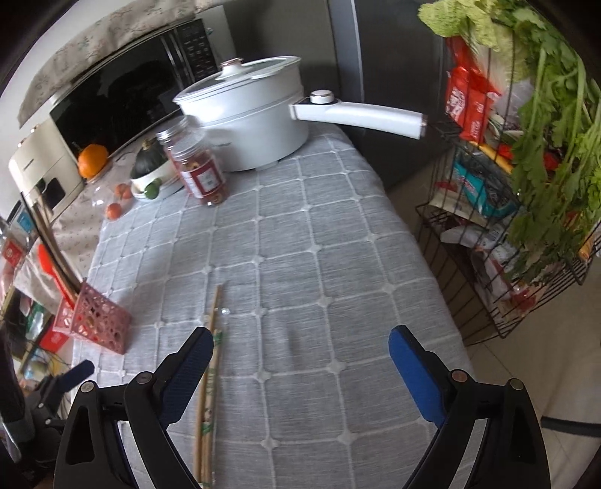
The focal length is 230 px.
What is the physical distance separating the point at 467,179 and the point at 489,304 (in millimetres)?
203

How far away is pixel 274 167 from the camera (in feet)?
1.254

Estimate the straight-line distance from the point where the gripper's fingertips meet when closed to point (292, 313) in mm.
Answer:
112

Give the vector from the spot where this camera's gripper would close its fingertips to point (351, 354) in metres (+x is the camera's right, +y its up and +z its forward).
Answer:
(0.045, -0.048, 0.075)

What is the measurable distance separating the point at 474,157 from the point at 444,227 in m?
0.172

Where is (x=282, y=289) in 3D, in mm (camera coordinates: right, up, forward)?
(-22, -28, 257)

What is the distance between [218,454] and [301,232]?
279mm

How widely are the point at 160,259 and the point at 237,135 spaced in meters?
0.229

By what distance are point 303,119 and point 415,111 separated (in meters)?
0.444

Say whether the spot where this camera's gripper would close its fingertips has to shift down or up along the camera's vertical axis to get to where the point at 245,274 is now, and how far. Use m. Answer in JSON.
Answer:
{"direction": "up", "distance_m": 0.024}

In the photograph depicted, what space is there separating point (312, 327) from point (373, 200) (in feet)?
0.628

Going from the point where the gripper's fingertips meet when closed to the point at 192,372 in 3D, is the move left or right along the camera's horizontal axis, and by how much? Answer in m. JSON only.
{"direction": "left", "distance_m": 0.049}

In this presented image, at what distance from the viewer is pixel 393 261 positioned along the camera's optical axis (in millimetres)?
249

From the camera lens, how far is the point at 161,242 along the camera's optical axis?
335 mm

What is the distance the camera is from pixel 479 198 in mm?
236

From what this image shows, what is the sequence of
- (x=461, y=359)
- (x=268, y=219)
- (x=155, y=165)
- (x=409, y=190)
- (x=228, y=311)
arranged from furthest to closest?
1. (x=409, y=190)
2. (x=155, y=165)
3. (x=268, y=219)
4. (x=228, y=311)
5. (x=461, y=359)

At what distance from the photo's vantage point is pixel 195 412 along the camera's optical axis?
18.9 cm

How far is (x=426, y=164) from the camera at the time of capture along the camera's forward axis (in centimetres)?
76.6

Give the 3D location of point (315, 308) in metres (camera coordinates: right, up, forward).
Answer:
(0.014, -0.045, 0.238)

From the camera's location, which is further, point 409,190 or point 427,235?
point 409,190

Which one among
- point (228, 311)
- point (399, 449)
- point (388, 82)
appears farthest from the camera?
point (388, 82)

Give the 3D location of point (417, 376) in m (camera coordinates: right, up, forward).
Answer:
(0.047, -0.045, 0.078)

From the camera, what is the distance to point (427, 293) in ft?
0.724

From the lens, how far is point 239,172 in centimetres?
39.2

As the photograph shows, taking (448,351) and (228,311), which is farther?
(228,311)

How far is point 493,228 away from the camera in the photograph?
24.1cm

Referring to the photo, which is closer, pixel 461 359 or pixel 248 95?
pixel 461 359
